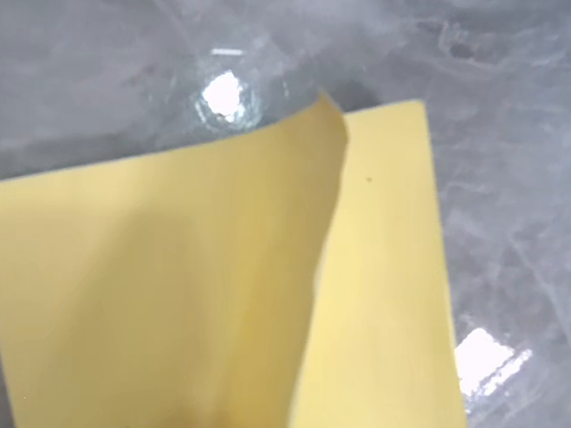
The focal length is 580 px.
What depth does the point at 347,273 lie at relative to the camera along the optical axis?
11.0cm

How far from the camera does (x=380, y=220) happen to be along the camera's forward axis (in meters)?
0.112

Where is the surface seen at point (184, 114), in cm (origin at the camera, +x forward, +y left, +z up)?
(10.8, 1.9, 1.7)

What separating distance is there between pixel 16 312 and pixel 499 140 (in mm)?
98

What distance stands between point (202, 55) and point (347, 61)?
0.028m

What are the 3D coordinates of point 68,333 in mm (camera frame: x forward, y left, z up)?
(101, 39, -20)

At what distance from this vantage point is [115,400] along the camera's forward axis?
10.1cm

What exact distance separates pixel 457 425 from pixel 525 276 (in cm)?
3.2

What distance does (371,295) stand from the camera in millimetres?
111

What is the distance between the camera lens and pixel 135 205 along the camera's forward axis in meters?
0.103

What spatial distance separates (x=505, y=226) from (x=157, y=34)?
0.254 ft

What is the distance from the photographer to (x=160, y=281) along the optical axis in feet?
0.336

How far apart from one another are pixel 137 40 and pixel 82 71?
0.011 meters

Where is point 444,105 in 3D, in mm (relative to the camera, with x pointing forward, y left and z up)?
(119, -31, 20)

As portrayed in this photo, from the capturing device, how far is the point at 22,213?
0.101 meters

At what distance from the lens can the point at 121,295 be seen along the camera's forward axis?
0.334 feet

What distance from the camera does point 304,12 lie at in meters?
0.112
